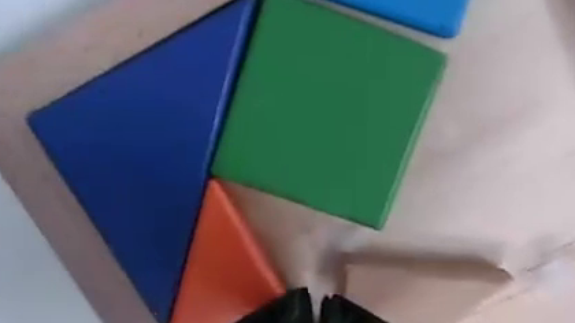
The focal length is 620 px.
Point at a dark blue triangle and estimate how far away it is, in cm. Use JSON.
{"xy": [147, 159], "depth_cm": 11.7}
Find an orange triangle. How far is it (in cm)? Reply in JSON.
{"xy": [227, 289], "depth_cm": 12.4}
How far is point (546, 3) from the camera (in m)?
0.118
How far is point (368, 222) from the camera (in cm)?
12.1
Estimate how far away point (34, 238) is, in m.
0.127
